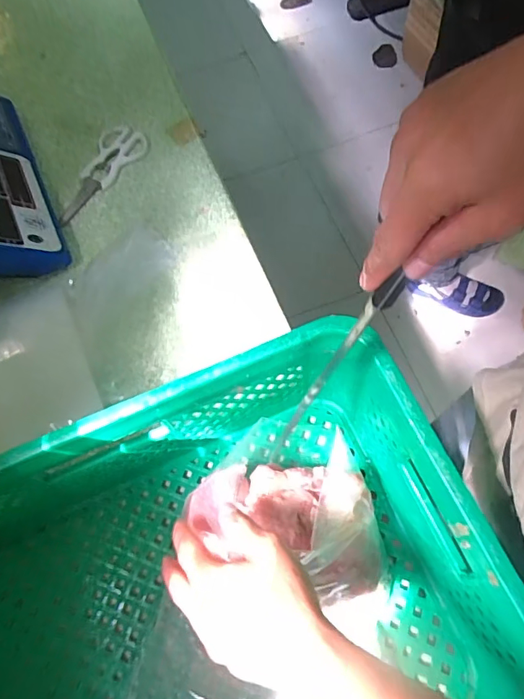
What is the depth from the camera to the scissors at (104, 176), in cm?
70.2
